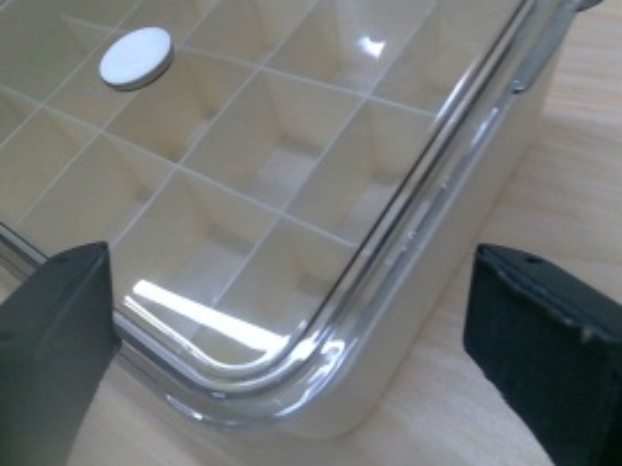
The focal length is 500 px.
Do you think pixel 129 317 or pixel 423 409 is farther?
pixel 423 409

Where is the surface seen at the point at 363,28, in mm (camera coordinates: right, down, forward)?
(26, -105, 264)

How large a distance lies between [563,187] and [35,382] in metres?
0.220

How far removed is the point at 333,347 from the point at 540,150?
161 millimetres

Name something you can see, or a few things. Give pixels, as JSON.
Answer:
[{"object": "clear lid", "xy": [242, 152]}]

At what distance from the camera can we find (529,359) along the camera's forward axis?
8.4 cm

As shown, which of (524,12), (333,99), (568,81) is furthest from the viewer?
(568,81)

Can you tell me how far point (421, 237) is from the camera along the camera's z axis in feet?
0.451

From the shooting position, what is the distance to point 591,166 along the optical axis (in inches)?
8.96

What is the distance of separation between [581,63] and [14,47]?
0.312 metres

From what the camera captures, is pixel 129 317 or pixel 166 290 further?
pixel 166 290

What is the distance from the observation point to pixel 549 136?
0.240 metres

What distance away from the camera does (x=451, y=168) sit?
142 millimetres

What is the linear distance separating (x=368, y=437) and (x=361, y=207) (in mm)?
100

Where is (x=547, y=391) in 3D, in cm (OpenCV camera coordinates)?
(3.5, 2.4, 8.1)

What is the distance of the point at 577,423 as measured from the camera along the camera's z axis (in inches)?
2.95

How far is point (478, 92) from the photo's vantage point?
0.149 metres

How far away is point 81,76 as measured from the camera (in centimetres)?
27.4
